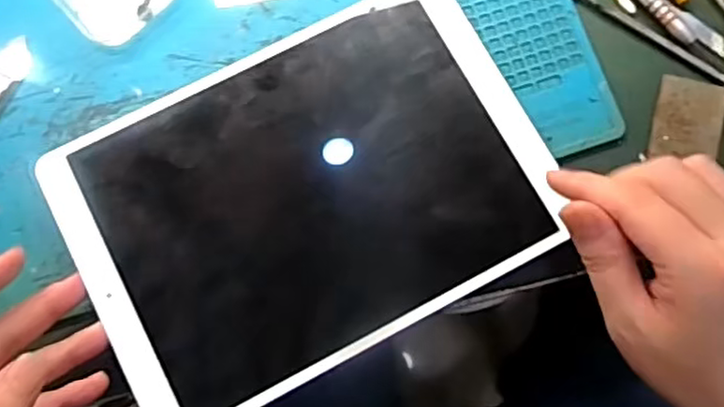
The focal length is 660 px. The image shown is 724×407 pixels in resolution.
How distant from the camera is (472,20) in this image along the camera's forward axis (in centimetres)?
38.6

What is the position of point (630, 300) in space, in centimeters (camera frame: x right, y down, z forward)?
(11.7, 4.2, 28.7)

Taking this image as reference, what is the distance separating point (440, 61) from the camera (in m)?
0.370

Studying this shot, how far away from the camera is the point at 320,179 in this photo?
1.171 feet

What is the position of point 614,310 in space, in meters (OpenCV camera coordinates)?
(0.112, 0.047, 0.293)

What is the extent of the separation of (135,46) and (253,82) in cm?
7.8

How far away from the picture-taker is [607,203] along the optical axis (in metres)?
0.290

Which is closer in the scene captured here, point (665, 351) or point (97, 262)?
point (665, 351)

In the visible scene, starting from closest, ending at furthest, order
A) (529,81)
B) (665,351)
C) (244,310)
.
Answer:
1. (665,351)
2. (244,310)
3. (529,81)

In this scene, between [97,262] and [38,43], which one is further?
[38,43]

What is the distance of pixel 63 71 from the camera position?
0.386 meters

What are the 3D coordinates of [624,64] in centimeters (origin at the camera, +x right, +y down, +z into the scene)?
(14.8, -7.9, 37.6)

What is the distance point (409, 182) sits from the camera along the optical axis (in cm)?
35.3

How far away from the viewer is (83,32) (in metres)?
0.389

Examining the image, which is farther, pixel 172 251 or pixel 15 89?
pixel 15 89

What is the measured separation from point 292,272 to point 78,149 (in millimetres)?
137

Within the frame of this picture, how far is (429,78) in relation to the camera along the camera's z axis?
1.207 ft

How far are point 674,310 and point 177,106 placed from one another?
0.878 ft

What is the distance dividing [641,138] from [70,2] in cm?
33.5

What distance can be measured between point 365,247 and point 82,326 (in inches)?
5.88

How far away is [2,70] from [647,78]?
370 mm

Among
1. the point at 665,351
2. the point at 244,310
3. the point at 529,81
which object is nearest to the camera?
the point at 665,351

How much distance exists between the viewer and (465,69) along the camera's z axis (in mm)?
370
